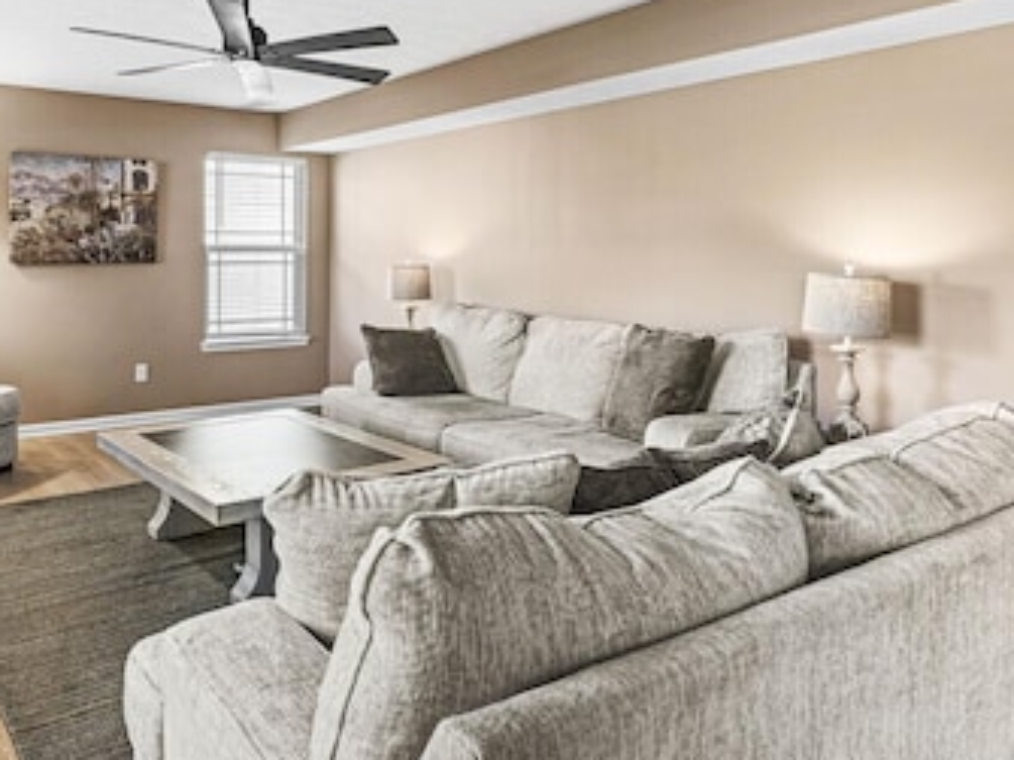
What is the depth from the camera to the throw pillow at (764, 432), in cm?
206.6
